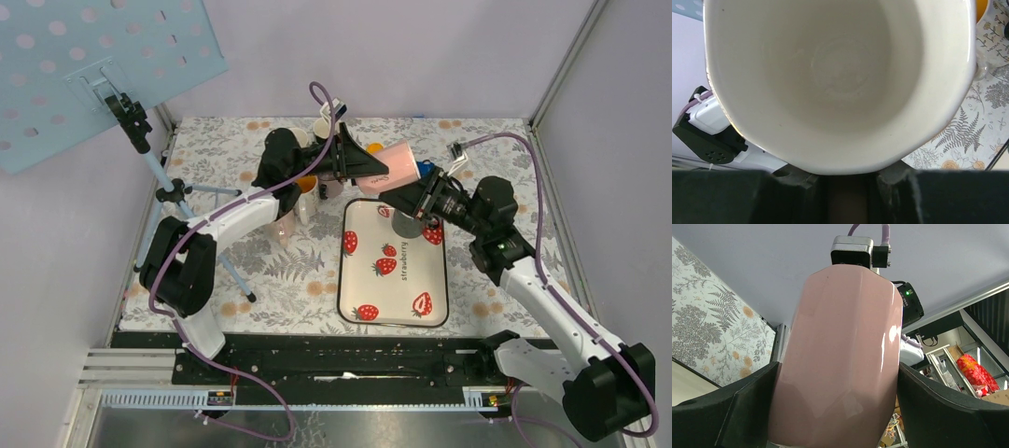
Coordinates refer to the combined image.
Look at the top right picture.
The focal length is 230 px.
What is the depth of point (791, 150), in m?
0.090
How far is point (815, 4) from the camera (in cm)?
11.9
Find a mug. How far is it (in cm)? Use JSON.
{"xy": [834, 66], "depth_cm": 13.4}
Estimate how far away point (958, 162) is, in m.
0.408
